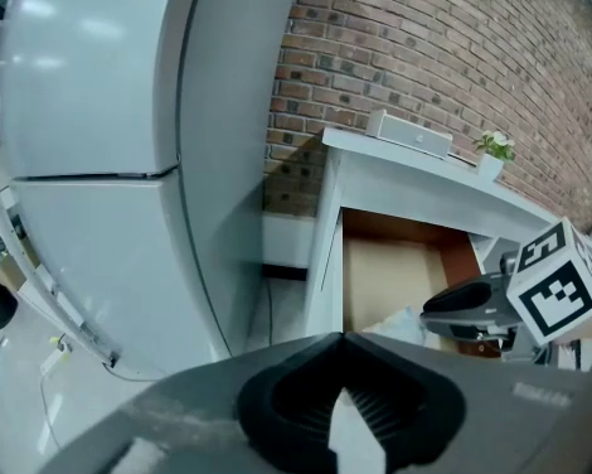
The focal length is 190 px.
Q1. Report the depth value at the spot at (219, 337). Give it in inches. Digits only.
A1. 16.3

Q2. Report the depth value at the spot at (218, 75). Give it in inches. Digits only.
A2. 8.6

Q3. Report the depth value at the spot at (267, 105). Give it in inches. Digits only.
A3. 20.7

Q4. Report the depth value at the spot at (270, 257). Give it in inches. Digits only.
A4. 38.4

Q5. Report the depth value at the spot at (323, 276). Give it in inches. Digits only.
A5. 12.2

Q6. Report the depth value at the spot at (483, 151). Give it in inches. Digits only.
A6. 13.6

